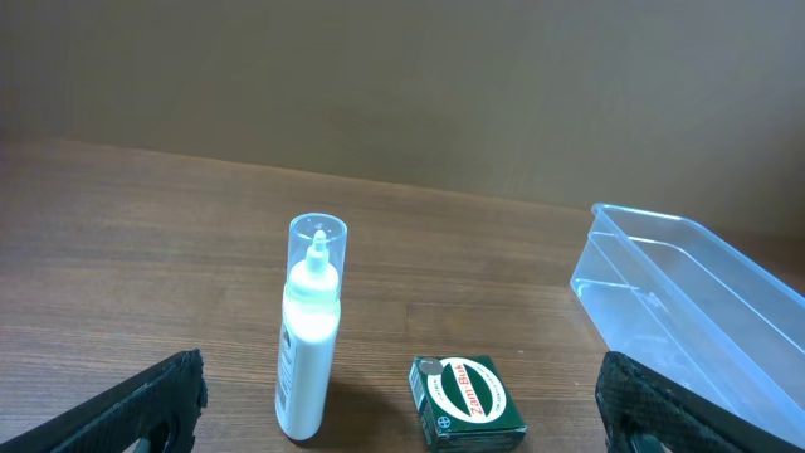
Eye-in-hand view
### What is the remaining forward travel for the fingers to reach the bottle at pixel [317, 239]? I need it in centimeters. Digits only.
10.1

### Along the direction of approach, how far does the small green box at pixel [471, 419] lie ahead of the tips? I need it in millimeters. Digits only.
110

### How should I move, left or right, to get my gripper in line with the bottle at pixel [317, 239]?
left

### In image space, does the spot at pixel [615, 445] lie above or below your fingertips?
below

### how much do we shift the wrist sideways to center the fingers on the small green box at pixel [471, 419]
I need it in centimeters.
4.4 right

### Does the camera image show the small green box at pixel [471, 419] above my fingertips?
no

